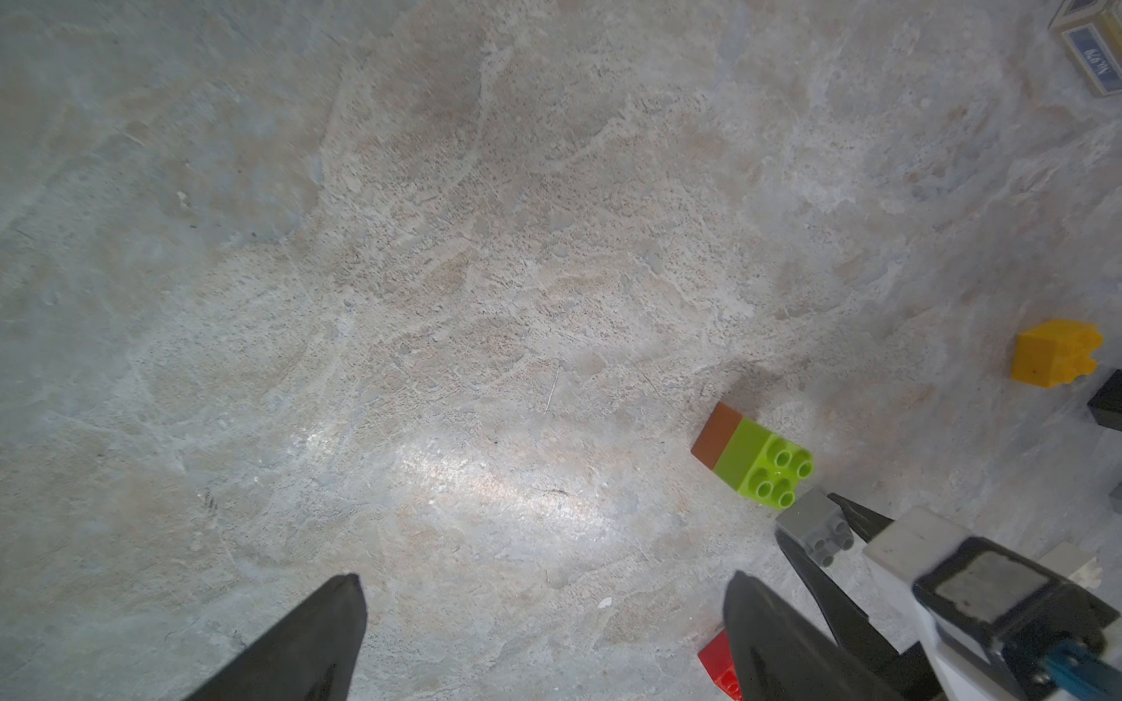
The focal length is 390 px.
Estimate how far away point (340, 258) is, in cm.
14.9
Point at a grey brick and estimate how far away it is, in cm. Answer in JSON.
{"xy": [814, 527], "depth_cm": 23.0}
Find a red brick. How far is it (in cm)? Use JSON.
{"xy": [720, 667], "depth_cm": 25.8}
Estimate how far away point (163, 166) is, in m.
0.129
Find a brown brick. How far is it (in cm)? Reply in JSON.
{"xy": [717, 433], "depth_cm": 20.4}
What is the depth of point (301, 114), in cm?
13.4
